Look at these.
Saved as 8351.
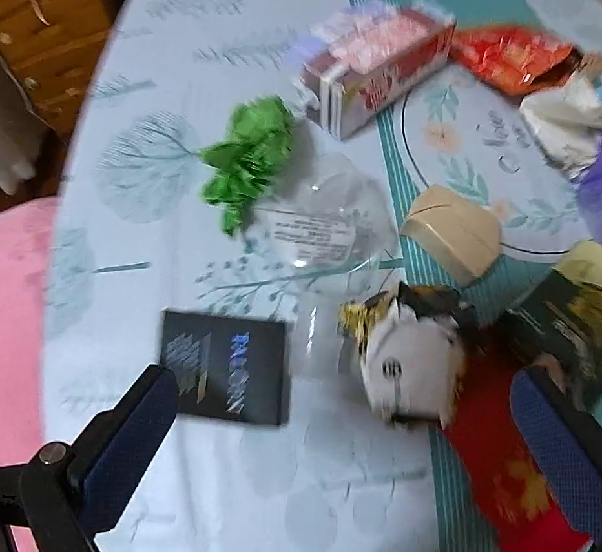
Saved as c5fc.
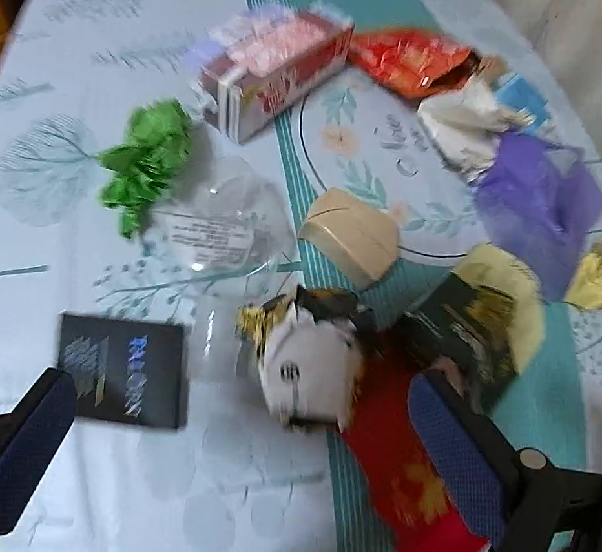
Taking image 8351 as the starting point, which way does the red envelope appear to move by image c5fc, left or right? left
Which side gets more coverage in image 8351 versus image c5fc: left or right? left
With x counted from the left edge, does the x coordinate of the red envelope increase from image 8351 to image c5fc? no
